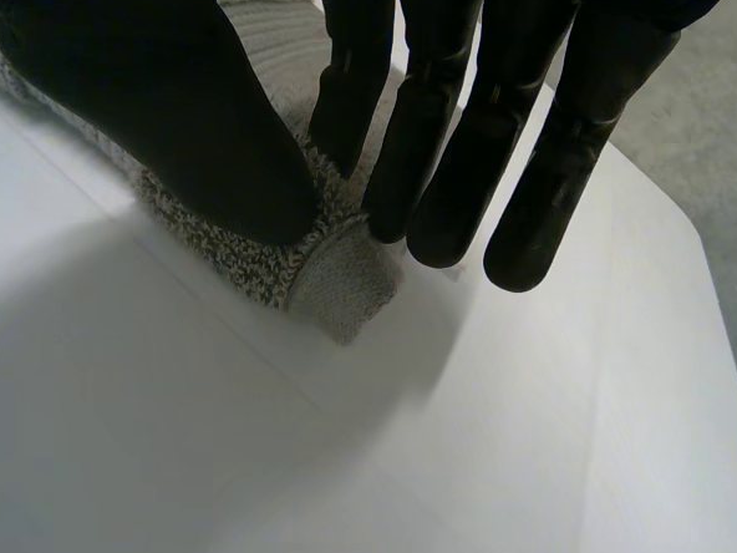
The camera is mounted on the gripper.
[INFO] the surface at (92, 316) to the surface at (722, 101) straight line: 608 mm
[INFO] nearer of the surface at (722, 101) and the surface at (171, 472): the surface at (171, 472)
[INFO] the surface at (171, 472) to the surface at (128, 339) straight line: 30 mm
[INFO] the surface at (618, 242) or the surface at (179, 349) farther away: the surface at (618, 242)
[INFO] the surface at (655, 127) distance from lens: 534 mm
[INFO] the surface at (128, 339) distance to camera: 107 mm
[INFO] depth of the surface at (92, 316): 105 mm
